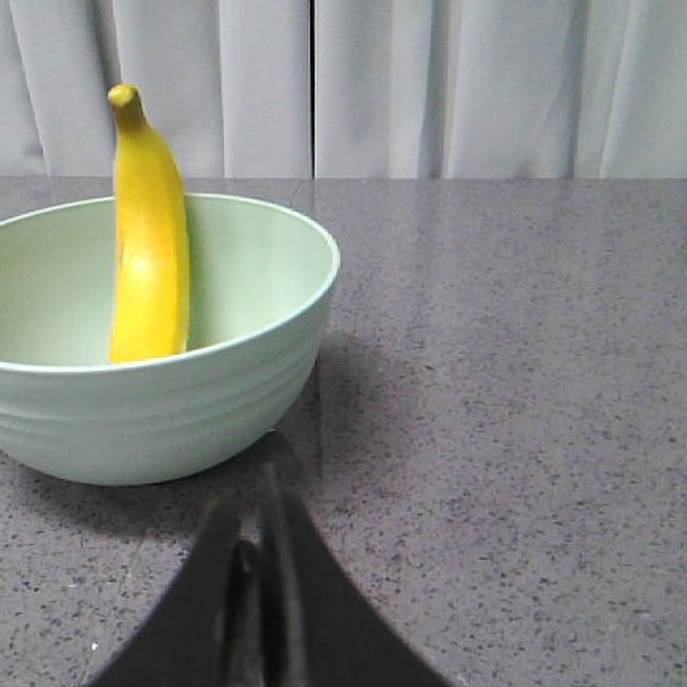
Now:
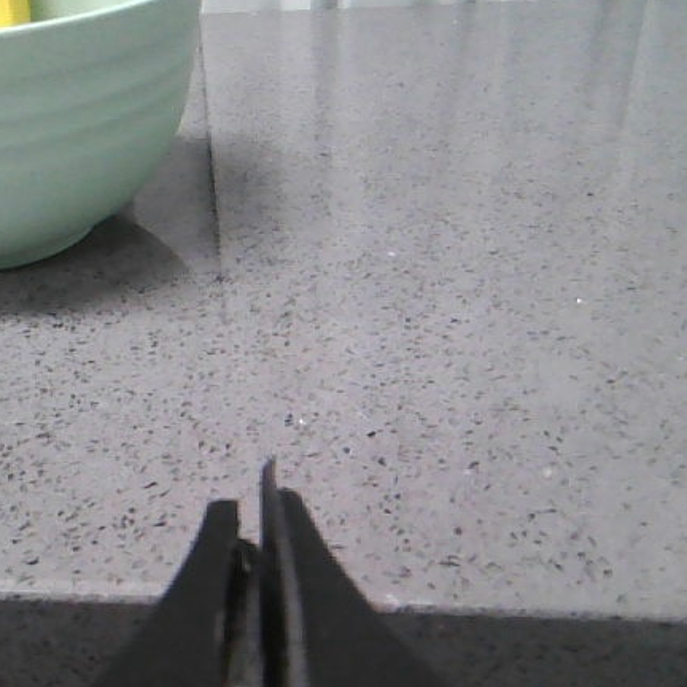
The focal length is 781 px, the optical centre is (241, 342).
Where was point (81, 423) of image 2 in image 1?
hidden
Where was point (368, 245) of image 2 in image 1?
[468, 482]
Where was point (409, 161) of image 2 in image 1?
[506, 382]
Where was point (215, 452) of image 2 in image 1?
out of view
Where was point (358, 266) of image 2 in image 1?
[459, 506]
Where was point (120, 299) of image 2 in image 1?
hidden
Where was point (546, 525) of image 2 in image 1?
out of view
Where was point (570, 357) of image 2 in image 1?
[644, 633]
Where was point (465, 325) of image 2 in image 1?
[553, 586]
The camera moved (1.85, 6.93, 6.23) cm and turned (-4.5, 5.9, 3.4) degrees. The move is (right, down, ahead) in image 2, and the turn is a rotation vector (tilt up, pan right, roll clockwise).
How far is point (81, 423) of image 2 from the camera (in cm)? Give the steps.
In image 1: hidden, so can't triangulate
Estimated depth: about 22.7 cm
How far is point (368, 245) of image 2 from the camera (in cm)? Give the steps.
In image 1: (468, 482)
Lens distortion: small
Corrected for the turn = (468, 482) rotated by (4.5, -5.9, -3.4) degrees = (387, 406)
Parallax in y = 406 - 245 = 161 px
Pixels from centre = 406 - 342 = 64 px
Depth = (focal length * move down - pixels from centre * move ahead) / parallax = (781 * 6.93 - 64 * 6.23) / 161 = (5412.33 - 398.72) / 161 = 5013.61 / 161 = 31.1 cm
